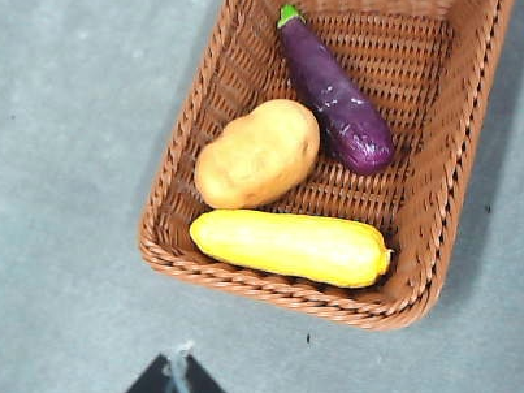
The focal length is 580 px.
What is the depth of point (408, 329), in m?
0.384
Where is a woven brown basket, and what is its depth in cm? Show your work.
Location: (172, 191)
Opposite edges: (194, 76), (476, 145)
Span in the image = √((476 − 194)² + (145 − 76)²) = 290 px
Actual span ≈ 19.3 cm
Depth = focal length × actual span / span in the image = 580 × 19.3 / 290 = 38.6 cm
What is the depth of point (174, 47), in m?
0.521
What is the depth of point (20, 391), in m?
0.451
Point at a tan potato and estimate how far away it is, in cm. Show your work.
Location: (259, 152)
Opposite edges: (197, 193), (316, 124)
Span in the image = √((316 − 197)² + (193 − 124)²) = 138 px
Actual span ≈ 9.1 cm
Depth = focal length × actual span / span in the image = 580 × 9.1 / 138 = 38.2 cm
